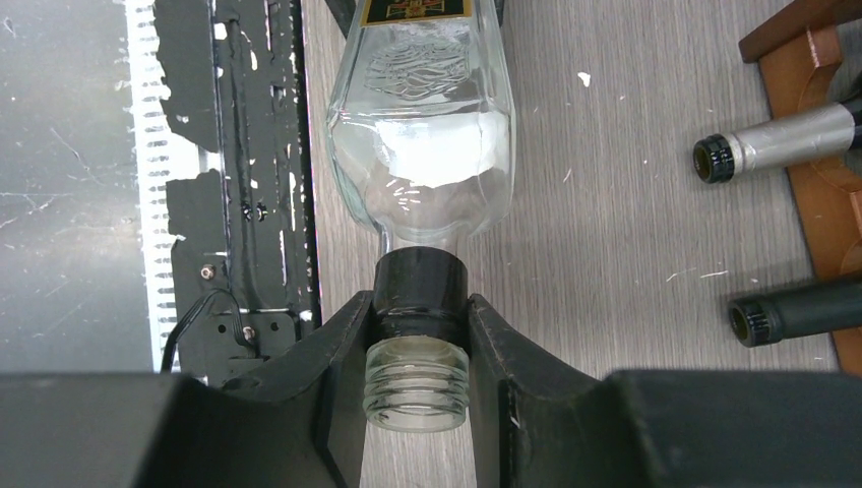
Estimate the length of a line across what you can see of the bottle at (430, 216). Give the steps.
True span ≈ 5.7 cm
Opposite edges: (352, 216), (503, 216)
Apparent span = 503 - 352 = 151 px
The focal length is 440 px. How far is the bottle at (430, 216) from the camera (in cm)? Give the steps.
Distance = focal length * true span / apparent span = 440 * 5.7 / 151 = 16.6 cm
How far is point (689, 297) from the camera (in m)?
0.29
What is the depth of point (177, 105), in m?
0.32
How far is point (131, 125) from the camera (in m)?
0.32
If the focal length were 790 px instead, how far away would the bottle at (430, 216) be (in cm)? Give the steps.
Distance = focal length * true span / apparent span = 790 * 5.7 / 151 = 29.8 cm
